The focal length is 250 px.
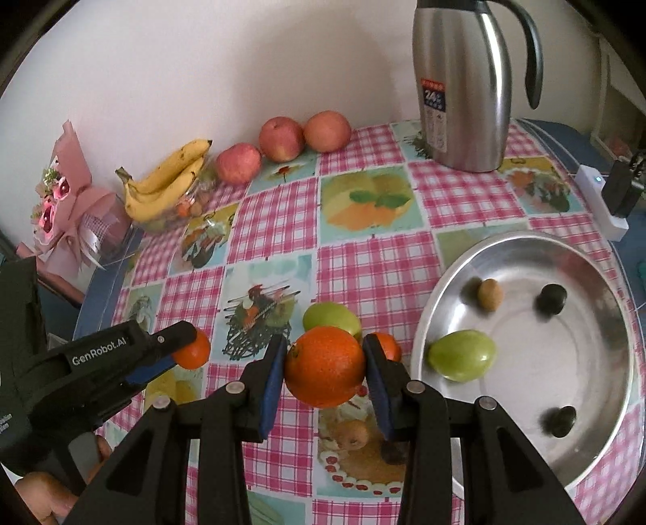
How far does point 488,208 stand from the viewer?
0.737 feet

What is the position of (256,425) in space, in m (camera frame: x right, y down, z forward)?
(-0.020, 0.045, 0.064)

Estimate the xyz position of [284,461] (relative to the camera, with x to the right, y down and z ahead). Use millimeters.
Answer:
(-32, 159, 171)

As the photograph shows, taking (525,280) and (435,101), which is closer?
(525,280)

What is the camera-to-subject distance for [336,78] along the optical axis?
11.93 inches

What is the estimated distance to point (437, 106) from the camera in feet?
0.70

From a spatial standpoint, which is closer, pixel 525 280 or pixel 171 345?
pixel 171 345

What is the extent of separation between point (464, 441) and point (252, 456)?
0.642 feet

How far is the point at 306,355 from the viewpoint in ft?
0.33

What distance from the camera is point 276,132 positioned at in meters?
0.34

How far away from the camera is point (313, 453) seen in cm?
17.0

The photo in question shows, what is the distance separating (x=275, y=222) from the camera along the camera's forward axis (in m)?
0.31

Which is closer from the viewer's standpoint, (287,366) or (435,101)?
(287,366)

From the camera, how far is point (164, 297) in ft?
1.05

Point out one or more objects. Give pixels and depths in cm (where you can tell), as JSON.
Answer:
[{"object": "metal bowl", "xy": [525, 239], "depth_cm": 16.7}, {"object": "steel thermos jug", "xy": [460, 89], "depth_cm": 17.6}, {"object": "brown fruit", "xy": [491, 295], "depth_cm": 17.0}, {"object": "green fruit", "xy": [462, 355], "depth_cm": 14.3}, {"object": "pink bouquet", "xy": [69, 194]}]

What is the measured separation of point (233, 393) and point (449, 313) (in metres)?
0.17

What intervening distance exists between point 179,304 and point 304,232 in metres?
0.20

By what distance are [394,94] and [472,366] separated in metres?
0.41
